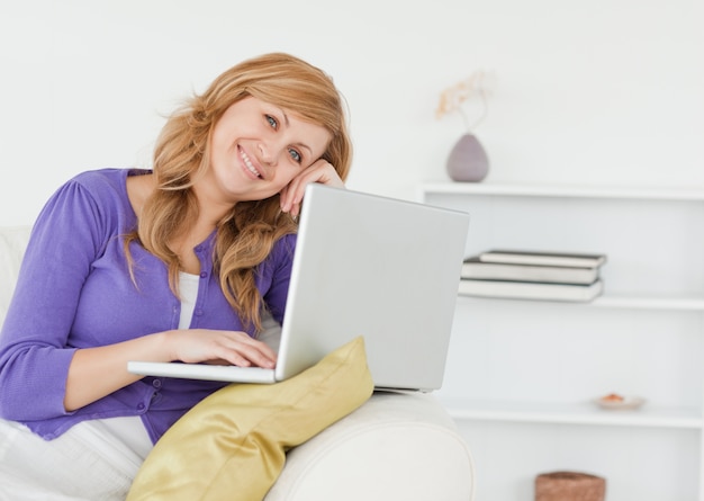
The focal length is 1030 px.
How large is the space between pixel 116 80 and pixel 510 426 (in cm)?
169

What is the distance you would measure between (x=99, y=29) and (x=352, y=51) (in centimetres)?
81

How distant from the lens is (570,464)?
335cm

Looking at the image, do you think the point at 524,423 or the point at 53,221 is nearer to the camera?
the point at 53,221

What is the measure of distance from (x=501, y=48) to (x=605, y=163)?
1.62ft

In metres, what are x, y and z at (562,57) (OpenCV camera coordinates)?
(0.67, -0.61, 3.25)

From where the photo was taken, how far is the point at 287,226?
218cm

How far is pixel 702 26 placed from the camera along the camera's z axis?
3.22 meters

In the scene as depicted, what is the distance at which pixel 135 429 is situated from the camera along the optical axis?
1.86 m

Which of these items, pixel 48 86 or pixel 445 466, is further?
pixel 48 86

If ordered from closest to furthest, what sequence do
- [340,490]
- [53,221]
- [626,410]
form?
[340,490]
[53,221]
[626,410]

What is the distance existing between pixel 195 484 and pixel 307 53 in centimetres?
200

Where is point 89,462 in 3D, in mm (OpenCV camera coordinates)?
(-450, 362, 1760)

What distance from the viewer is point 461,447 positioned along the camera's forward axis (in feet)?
5.28

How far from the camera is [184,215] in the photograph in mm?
2023

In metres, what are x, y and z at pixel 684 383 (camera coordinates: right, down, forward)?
(1.07, 0.43, 3.30)

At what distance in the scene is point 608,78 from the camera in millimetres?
3260

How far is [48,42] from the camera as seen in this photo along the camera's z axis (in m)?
3.25

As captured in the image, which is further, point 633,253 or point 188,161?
point 633,253

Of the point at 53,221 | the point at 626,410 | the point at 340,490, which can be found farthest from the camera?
the point at 626,410

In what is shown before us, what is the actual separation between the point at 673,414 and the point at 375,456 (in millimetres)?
1910

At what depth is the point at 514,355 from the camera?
3344mm

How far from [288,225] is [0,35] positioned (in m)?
1.57
